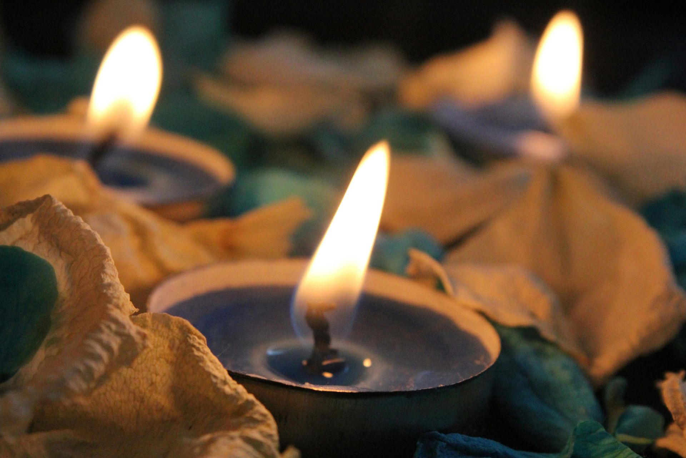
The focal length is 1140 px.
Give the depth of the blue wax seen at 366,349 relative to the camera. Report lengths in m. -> Around 0.126 m.
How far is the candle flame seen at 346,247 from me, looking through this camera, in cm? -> Around 12.2 cm.
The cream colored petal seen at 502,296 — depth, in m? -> Around 0.131 m.
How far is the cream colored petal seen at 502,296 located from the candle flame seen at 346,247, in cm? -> Around 2.1 cm.
